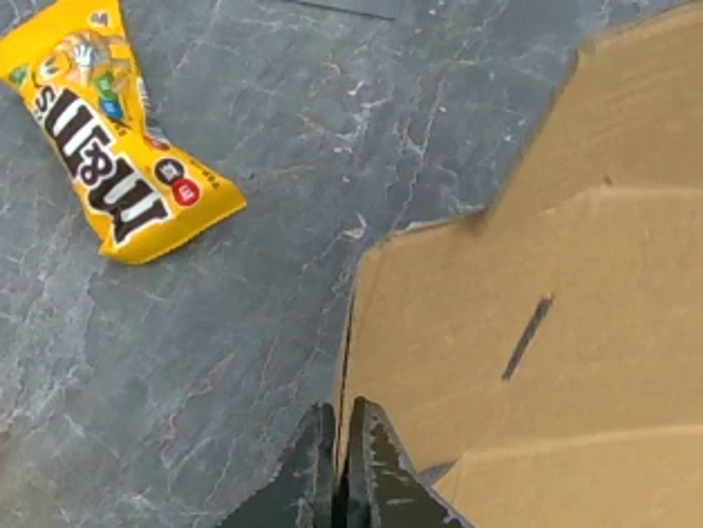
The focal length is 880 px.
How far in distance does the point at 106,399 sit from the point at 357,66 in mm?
192

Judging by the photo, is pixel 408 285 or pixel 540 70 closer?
pixel 408 285

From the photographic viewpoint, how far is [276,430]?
351mm

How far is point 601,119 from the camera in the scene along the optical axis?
0.537ft

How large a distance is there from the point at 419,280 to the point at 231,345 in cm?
20.4

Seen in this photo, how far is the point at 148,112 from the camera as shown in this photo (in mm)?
398

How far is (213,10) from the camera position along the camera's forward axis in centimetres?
43.3

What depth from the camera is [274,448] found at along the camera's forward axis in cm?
34.8

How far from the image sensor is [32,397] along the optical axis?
35.6 cm

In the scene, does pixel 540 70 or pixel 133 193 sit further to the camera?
pixel 540 70

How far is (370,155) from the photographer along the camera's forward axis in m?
0.40

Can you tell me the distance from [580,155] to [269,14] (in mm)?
293

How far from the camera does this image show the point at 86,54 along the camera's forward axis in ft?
1.26

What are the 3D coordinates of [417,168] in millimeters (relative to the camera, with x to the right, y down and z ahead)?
(30, -43, 399)

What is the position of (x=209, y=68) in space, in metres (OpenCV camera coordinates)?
(-0.067, -0.092, 0.419)

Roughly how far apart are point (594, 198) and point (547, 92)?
0.25 meters

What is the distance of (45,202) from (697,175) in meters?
0.29

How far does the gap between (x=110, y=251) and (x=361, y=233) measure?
10.7cm

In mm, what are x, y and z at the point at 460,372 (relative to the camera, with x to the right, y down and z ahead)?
(26, 26, 206)

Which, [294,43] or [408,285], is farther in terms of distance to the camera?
[294,43]

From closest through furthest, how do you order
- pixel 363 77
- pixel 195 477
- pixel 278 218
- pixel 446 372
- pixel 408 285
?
pixel 408 285 → pixel 446 372 → pixel 195 477 → pixel 278 218 → pixel 363 77

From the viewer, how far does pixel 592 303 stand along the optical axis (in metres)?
0.20

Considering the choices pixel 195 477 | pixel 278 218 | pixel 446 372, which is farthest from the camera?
pixel 278 218
